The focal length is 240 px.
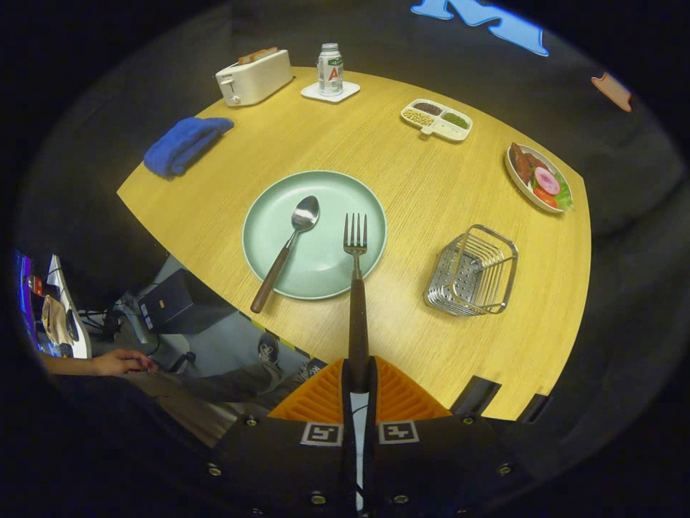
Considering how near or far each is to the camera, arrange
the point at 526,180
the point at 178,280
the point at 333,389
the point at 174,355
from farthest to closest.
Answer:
the point at 174,355
the point at 178,280
the point at 526,180
the point at 333,389

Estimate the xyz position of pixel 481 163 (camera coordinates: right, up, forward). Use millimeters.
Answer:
(289, 239, 405)

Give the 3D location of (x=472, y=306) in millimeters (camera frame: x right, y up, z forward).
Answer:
(145, -61, 235)

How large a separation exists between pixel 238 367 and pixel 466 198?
1214mm

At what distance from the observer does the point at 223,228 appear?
14.17 inches

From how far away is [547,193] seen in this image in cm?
35.8

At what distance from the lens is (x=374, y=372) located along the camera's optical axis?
0.388 feet

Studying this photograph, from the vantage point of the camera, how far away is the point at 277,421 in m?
0.066

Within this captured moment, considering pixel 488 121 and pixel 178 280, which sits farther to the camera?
pixel 178 280

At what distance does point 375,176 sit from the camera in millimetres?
387

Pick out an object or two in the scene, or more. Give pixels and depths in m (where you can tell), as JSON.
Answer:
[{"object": "blue cloth", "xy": [185, 144], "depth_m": 0.353}, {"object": "bottle", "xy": [330, 70]}, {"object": "wire cutlery holder", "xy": [473, 272]}, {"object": "divided snack dish", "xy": [437, 119], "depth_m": 0.436}, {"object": "salad plate", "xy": [538, 178], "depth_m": 0.366}, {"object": "spoon", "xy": [288, 248], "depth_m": 0.318}]

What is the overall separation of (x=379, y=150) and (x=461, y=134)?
216 millimetres

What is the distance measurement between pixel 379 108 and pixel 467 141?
9.15 inches

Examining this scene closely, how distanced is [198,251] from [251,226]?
116 mm

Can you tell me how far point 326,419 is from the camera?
75 millimetres

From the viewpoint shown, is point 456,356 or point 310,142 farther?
point 310,142

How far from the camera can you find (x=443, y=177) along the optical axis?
0.388 meters

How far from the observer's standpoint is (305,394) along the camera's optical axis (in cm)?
9.5
